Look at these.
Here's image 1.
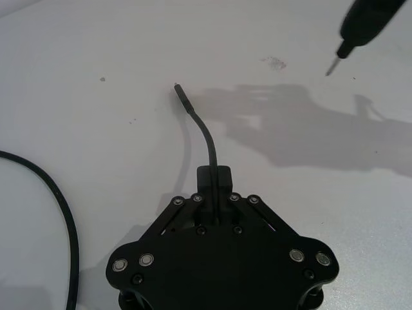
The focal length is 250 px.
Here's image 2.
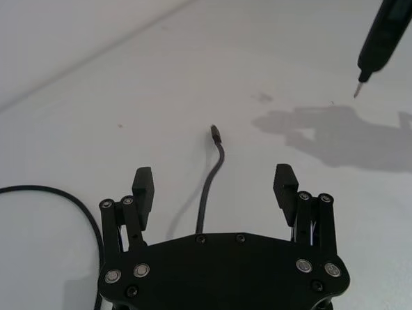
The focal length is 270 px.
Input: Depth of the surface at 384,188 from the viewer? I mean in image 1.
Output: Its depth is about 22.9 centimeters.
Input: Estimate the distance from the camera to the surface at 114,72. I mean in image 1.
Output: The surface at 114,72 sits about 26.2 centimeters away.
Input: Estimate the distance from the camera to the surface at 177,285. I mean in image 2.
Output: Around 9.4 centimeters.
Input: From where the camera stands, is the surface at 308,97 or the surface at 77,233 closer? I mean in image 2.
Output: Closer: the surface at 77,233
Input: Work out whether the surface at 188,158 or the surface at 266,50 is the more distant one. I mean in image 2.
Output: That would be the surface at 266,50.
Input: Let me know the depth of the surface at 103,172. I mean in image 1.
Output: Its depth is about 20.4 centimeters.
